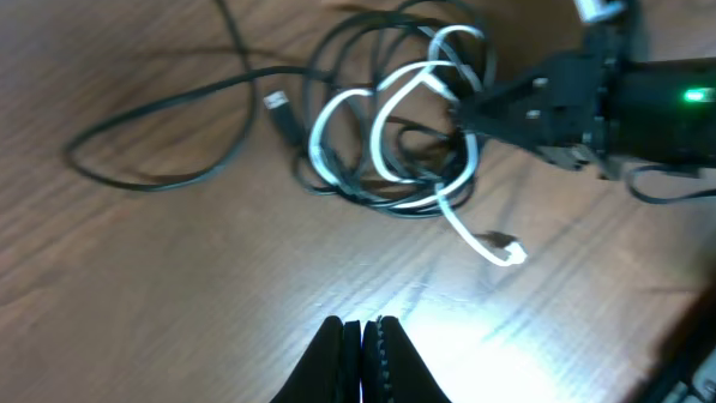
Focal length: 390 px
the spot at x=97, y=106 depth - 272 millimetres
depth diff the spot at x=701, y=204 - the spot at x=257, y=169 - 50 millimetres
estimated depth of the spot at x=543, y=48 - 319 millimetres
Euclidean the spot at x=296, y=96–the spot at x=543, y=48 - 208 millimetres
est. distance the spot at x=257, y=169 to the spot at x=97, y=106 - 118 millimetres
the spot at x=635, y=1 depth from viewpoint - 221 millimetres
